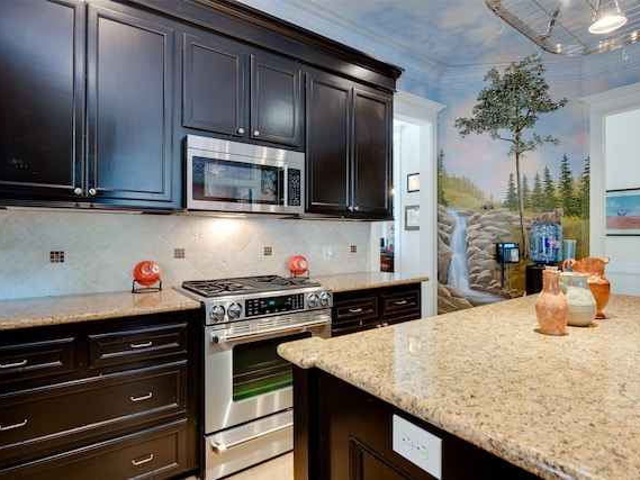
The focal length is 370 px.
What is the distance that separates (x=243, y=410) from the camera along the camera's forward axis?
2.09m

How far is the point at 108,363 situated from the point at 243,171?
130 centimetres

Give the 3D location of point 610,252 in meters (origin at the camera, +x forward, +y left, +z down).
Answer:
(5.05, -3.97, 0.17)

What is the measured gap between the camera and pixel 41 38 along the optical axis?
1.77 meters

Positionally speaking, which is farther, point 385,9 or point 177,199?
point 385,9

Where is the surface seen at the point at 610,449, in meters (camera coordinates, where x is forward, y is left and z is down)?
(0.60, -0.47, 0.34)

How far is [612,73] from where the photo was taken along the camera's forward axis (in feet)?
11.8

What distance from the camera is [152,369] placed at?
6.04ft

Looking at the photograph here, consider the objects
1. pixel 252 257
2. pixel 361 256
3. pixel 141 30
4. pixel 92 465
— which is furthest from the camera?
pixel 361 256

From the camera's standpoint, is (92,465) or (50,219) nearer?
(92,465)

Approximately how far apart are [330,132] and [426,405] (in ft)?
7.72

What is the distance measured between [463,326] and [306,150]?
1708 mm

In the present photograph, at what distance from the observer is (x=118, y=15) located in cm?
195

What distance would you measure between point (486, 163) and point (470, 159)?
17 centimetres

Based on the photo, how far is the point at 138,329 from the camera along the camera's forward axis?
5.90ft

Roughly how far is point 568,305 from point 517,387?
66 cm

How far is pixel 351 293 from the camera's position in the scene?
8.56 ft

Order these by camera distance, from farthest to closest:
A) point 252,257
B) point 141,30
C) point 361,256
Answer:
point 361,256
point 252,257
point 141,30

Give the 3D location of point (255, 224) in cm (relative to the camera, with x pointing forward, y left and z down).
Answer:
(285, 49, -12)

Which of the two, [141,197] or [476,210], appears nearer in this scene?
[141,197]

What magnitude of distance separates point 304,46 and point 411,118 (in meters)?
1.61

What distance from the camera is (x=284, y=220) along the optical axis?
300 cm

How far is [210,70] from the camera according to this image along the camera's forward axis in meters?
2.25
